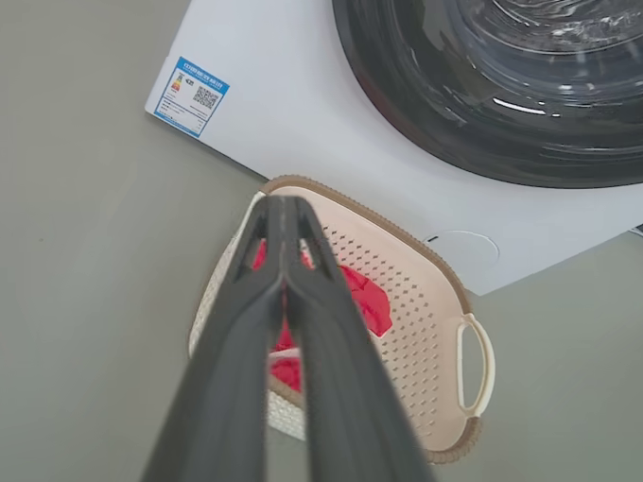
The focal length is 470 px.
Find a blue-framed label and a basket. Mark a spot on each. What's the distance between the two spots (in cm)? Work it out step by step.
Blue-framed label: at (192, 94), depth ≈ 64.3 cm
Basket: at (419, 347), depth ≈ 59.1 cm
Difference in the image plane ≈ 44.4 cm
Depth difference = 64.3 − 59.1 = 5.2 cm
Distance = √(difference in the image plane² + depth difference²) = √(44.4² + 5.2²) = 44.7 cm
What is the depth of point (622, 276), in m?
1.152
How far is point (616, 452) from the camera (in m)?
0.795
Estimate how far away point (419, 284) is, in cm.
61.4
